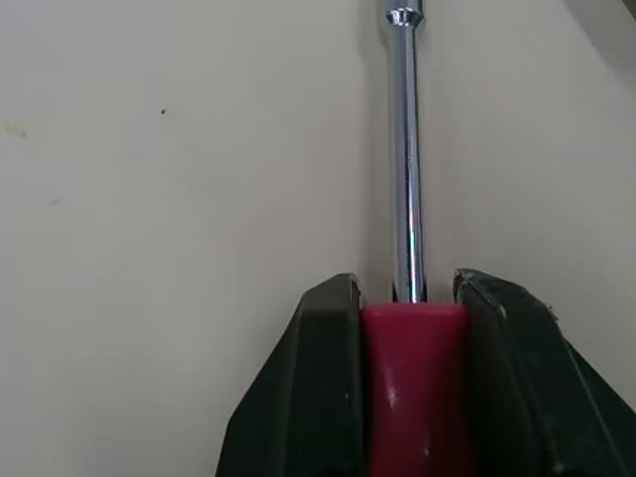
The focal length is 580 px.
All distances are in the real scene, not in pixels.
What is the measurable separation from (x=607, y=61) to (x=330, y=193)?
64 mm

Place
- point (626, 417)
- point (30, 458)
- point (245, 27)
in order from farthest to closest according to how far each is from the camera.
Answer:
point (245, 27) > point (30, 458) > point (626, 417)

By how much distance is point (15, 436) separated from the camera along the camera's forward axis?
0.307ft

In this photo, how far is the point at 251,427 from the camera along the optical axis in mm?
66

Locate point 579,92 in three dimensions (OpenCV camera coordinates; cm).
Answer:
(5.2, -2.9, 11.3)

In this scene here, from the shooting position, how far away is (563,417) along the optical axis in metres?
0.060

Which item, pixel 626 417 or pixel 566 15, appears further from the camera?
pixel 566 15

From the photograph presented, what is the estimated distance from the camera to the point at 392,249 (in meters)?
0.104

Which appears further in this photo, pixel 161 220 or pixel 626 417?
pixel 161 220

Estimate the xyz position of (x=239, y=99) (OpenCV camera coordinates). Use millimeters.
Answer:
(-14, -26, 111)

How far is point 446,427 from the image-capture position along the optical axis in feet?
0.261

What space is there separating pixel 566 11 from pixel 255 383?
0.099 meters

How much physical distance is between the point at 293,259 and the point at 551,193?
50 millimetres

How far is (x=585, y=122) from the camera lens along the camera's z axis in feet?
0.365

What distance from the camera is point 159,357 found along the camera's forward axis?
98 millimetres

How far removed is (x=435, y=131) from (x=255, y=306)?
47 millimetres

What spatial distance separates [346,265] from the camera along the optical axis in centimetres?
10.3

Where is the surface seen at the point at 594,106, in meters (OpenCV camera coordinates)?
(0.055, -0.026, 0.112)

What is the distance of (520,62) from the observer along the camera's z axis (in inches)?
4.51

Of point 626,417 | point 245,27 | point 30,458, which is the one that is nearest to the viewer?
point 626,417

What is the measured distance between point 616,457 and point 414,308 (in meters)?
0.034

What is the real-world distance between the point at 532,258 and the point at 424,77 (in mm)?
41

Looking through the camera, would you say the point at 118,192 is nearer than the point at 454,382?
No
